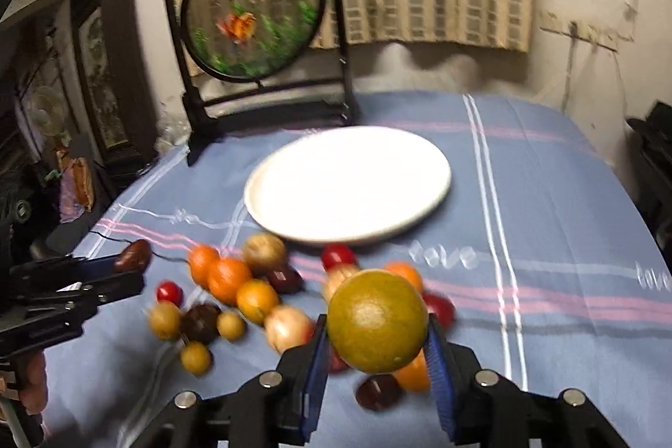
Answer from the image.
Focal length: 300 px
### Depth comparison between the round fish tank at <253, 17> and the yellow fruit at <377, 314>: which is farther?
the round fish tank

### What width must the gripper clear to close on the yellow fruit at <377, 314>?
39 mm

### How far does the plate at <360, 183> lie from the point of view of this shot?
384 mm

